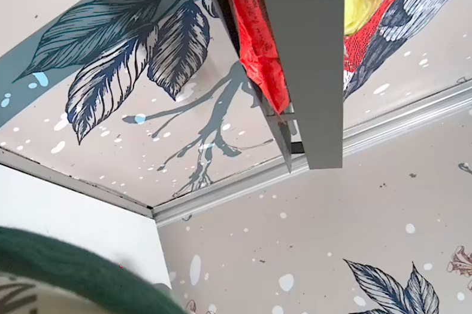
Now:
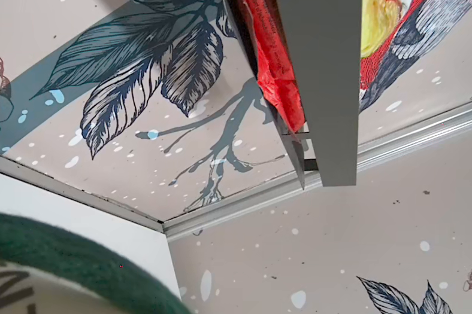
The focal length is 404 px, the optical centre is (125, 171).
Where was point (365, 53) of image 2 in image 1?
[350, 30]
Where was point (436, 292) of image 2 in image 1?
[420, 273]
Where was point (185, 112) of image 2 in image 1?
[173, 96]
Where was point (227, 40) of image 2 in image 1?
[213, 21]
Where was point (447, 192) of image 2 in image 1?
[432, 175]
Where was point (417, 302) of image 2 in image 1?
[402, 284]
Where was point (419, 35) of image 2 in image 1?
[407, 16]
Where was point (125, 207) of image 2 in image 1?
[114, 193]
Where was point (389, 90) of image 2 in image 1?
[376, 72]
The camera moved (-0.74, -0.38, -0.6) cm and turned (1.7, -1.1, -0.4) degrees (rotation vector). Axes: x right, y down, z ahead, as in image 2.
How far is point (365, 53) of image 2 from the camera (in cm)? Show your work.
Match in image 1: (350, 30)
Lens distortion: small, but non-square pixels can throw off triangulation
Estimated depth ≈ 25.5 cm
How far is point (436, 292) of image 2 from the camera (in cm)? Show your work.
Match in image 1: (420, 273)
Lens distortion: small, but non-square pixels can throw off triangulation
Estimated depth ≈ 73.8 cm
